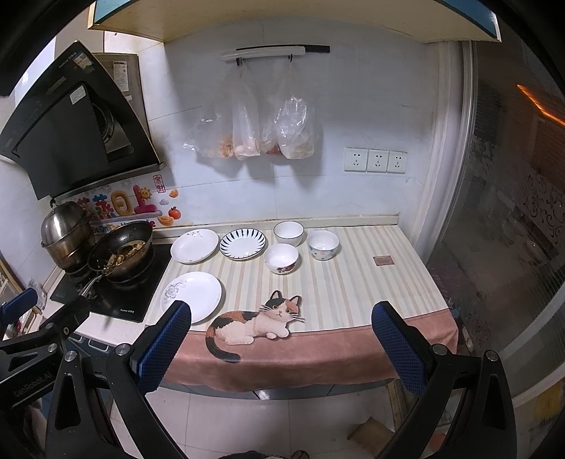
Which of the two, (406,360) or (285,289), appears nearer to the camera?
(406,360)

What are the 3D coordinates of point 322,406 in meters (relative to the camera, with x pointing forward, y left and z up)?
(0.908, -0.212, -0.887)

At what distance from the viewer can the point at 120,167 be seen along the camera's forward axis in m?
0.608

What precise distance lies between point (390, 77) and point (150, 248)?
41.62 inches

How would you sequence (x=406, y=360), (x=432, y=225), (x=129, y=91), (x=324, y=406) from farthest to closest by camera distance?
1. (x=324, y=406)
2. (x=432, y=225)
3. (x=129, y=91)
4. (x=406, y=360)

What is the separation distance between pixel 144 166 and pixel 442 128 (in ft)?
3.400

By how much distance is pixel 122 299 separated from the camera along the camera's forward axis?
0.601 meters

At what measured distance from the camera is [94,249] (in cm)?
62.5

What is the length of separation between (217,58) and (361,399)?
1.635 m

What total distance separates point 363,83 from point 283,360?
852mm

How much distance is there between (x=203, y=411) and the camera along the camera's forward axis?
87.1 centimetres

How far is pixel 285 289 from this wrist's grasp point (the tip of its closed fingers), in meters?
0.539

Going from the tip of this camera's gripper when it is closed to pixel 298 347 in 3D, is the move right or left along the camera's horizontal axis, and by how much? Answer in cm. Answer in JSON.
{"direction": "right", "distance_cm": 3.8}

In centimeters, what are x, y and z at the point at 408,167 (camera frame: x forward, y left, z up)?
(73.6, -50.3, 29.2)

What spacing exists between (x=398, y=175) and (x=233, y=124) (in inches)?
25.27

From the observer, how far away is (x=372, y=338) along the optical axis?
0.504m

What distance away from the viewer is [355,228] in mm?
886

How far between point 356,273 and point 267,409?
2.886 ft

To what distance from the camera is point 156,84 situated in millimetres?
506

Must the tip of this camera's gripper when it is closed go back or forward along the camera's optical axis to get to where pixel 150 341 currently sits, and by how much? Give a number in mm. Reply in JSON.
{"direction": "back", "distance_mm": 53}

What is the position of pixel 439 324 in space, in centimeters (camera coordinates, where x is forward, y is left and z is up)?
(49.5, -47.0, -25.2)

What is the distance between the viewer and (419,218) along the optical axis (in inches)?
29.95

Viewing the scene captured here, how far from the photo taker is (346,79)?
54.0 centimetres

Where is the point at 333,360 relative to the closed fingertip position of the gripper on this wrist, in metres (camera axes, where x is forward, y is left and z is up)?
(0.346, -0.125, -0.261)

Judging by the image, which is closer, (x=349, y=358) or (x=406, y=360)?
(x=406, y=360)

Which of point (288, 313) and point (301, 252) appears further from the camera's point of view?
point (301, 252)

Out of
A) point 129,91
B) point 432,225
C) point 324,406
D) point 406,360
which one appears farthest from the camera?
point 324,406
